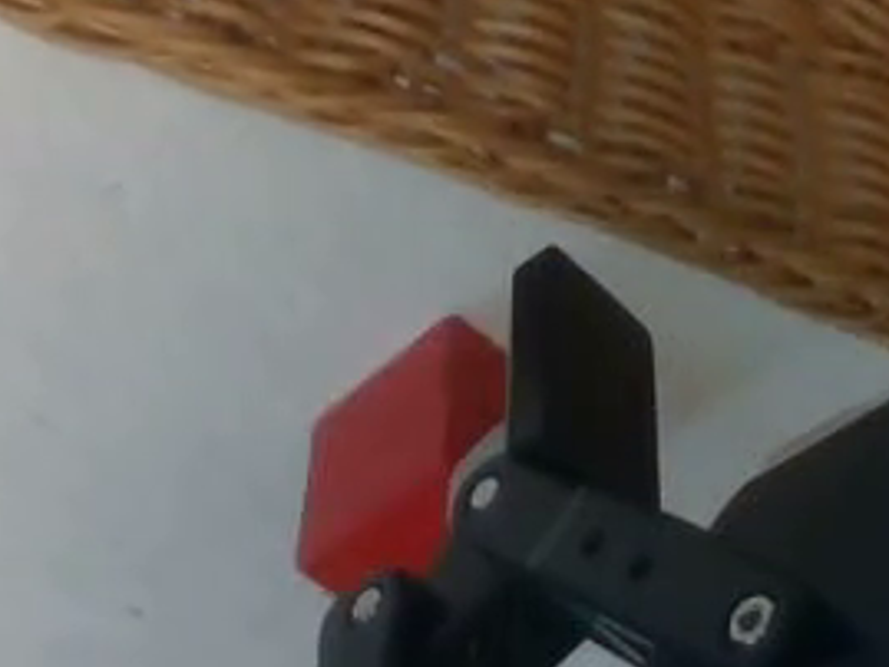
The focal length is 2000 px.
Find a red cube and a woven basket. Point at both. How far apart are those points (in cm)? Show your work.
Red cube: pixel (394, 440), depth ≈ 44.7 cm
Woven basket: pixel (841, 37), depth ≈ 40.1 cm
Difference in the image plane ≈ 12.5 cm
Depth difference = 44.7 − 40.1 = 4.6 cm
Distance = √(difference in the image plane² + depth difference²) = √(12.5² + 4.6²) = 13.3 cm
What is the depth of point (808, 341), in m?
0.472
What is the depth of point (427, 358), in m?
0.458
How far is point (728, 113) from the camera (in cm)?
38.3
